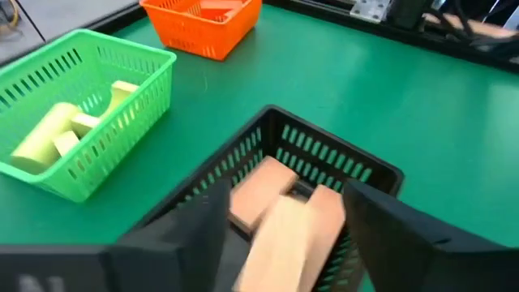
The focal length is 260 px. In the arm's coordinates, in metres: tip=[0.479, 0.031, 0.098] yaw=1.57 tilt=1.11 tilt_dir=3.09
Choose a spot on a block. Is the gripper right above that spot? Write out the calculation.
Block: at (293, 235)
Going straight down, the gripper lands at: (271, 244)
Error right in the image ≈ 0.013 m
Error up in the image ≈ 0.005 m
Image right, in the arm's axes = (cos(yaw), sin(yaw)) = (cos(1.57), sin(1.57)) = (0.001, 1.000)
Image up, in the arm's axes = (-sin(yaw), cos(yaw)) = (-1.000, 0.001)
Move = error right × image right + error up × image up = 0.013 × (0.001, 1.000) + 0.005 × (-1.000, 0.001) = (-0.005, 0.013) m
Target = tip + move = (0.479, 0.031) + (-0.005, 0.013) = (0.474, 0.044) m
Distance to move = √((-0.005)² + 0.013²) = 0.014 m
Lined up (within 0.02 m)? 0.014 < 0.02, so yes
